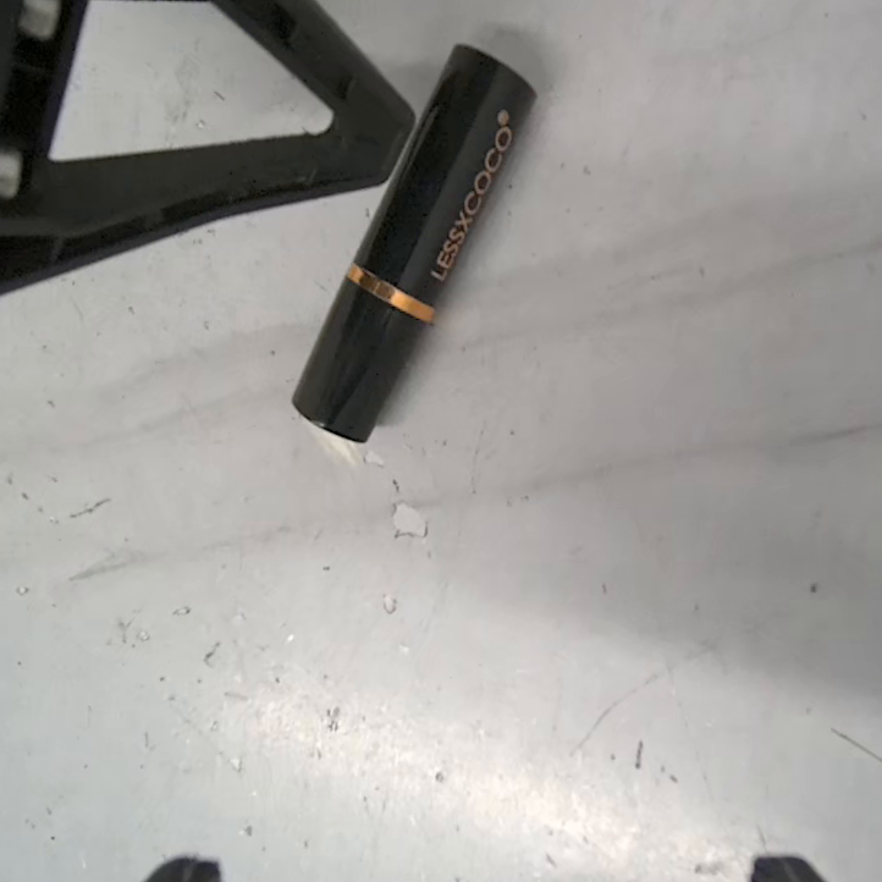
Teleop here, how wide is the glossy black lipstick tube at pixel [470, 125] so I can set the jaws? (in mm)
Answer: 20 millimeters
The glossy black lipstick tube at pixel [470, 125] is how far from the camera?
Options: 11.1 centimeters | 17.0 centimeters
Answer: 17.0 centimeters
